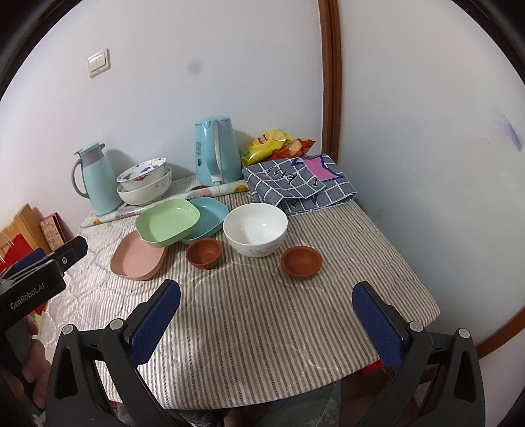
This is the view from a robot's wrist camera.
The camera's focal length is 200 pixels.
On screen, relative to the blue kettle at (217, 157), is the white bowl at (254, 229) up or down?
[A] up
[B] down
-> B
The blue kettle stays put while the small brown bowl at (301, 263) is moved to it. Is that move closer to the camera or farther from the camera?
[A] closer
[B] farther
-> B
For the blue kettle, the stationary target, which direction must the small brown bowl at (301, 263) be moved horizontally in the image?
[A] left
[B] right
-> A
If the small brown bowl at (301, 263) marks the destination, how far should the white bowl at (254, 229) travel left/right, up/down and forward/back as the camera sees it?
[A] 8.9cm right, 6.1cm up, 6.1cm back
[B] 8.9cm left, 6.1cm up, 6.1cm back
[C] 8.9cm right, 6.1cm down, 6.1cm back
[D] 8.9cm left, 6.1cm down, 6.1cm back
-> C
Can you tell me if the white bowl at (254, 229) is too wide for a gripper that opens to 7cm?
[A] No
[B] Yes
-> B
